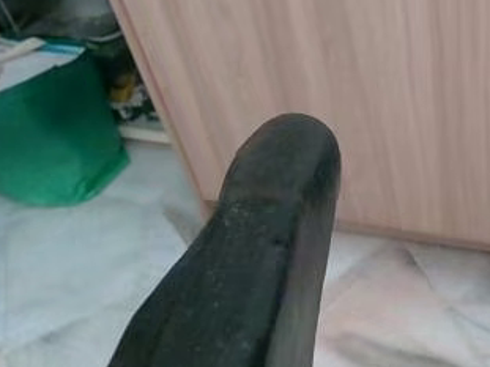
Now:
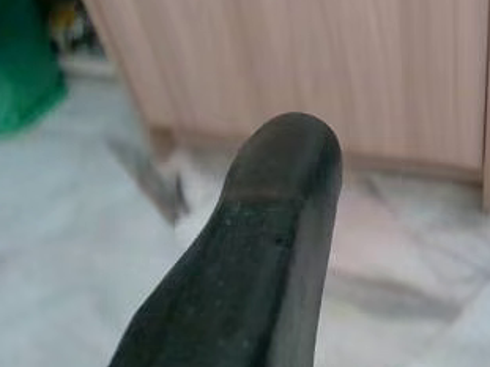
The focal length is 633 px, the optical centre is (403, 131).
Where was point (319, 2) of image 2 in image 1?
[362, 101]
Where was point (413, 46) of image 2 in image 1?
[449, 140]
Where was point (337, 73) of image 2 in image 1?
[379, 161]
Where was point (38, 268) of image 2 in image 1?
[106, 336]
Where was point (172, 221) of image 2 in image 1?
hidden
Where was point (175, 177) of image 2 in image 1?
hidden
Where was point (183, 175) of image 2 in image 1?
hidden
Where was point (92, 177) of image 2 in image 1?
[152, 245]
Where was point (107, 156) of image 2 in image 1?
[166, 225]
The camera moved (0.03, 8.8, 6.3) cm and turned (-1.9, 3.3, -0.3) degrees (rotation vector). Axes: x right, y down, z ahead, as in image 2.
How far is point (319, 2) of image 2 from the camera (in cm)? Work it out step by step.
In image 1: (362, 101)
Lens distortion: small
Without the rotation = (362, 101) rotated by (1.9, -3.3, 0.3) degrees = (325, 79)
Shift in y = 79 − 2 = 77 px
Pixels from centre = 79 − 131 = -52 px
Depth = (focal length × move down − pixels from centre × move ahead) ÷ shift = (633 × 8.8 − (-52) × 6.3) ÷ 77 = (5570.4 − (-327.6)) ÷ 77 = 5898 ÷ 77 = 76.6 cm
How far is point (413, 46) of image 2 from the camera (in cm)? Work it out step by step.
In image 1: (449, 140)
Lens distortion: small
Without the rotation = (449, 140) rotated by (1.9, -3.3, 0.3) degrees = (412, 119)
Shift in y = 119 − 46 = 73 px
Pixels from centre = 119 − 131 = -12 px
Depth = (focal length × move down − pixels from centre × move ahead) ÷ shift = (633 × 8.8 − (-12) × 6.3) ÷ 73 = (5570.4 − (-75.6)) ÷ 73 = 5646 ÷ 73 = 77.3 cm
